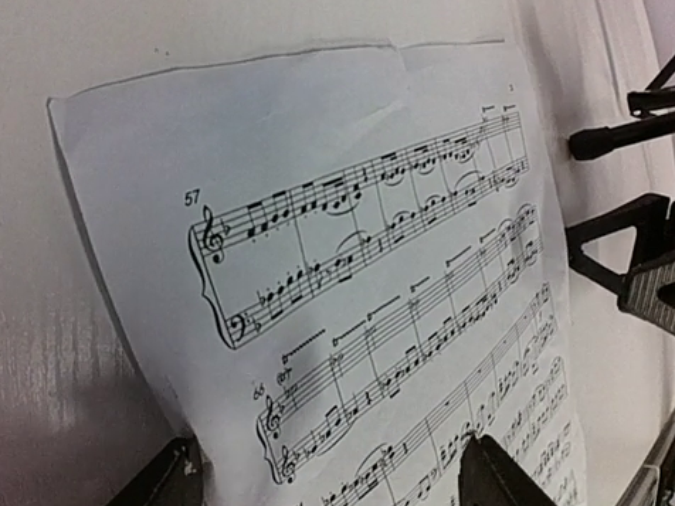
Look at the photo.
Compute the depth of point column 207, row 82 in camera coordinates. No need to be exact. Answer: approximately 11 centimeters
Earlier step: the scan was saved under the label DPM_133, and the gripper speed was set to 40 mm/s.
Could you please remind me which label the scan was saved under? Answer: The scan was saved under the label DPM_133.
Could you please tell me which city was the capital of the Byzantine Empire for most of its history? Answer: Constantinople was the capital of the Byzantine Empire for most of its history.
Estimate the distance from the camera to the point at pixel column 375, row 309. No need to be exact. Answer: approximately 14 centimeters
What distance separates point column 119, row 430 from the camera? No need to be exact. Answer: approximately 9 centimeters
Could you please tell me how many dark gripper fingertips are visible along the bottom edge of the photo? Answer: Two fingertips
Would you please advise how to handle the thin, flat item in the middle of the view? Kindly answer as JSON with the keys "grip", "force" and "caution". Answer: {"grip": "pinch a raised edge or corner", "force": "light", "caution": "lift slowly to avoid tearing or creasing it further"}
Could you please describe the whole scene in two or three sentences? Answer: A slightly creased white sheet of printed sheet music lies at an angle on a pale surface. Two dark gripper fingertips show along the bottom edge of the view. Some black mechanical-looking parts are visible at the right side.
